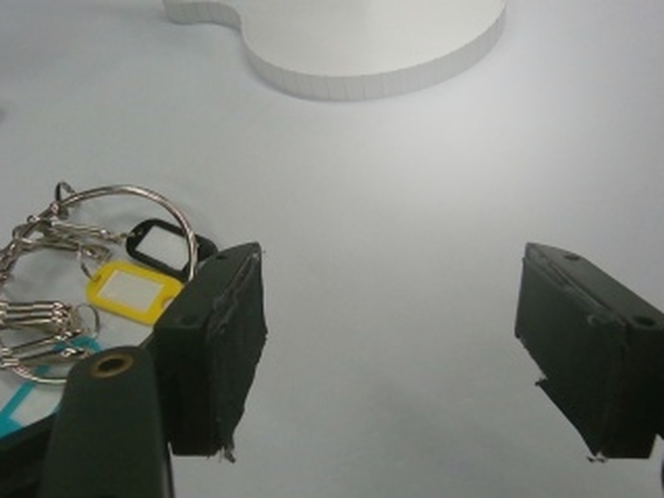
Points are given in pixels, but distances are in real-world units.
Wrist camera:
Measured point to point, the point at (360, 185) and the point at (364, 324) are 72mm apart.
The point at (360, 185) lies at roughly 213mm from the camera.
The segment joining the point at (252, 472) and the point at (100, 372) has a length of 99mm.
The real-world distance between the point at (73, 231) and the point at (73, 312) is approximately 42mm.
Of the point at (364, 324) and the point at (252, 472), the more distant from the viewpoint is the point at (364, 324).
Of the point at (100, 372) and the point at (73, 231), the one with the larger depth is the point at (73, 231).
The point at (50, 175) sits 258mm from the camera.
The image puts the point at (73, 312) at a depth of 190mm.
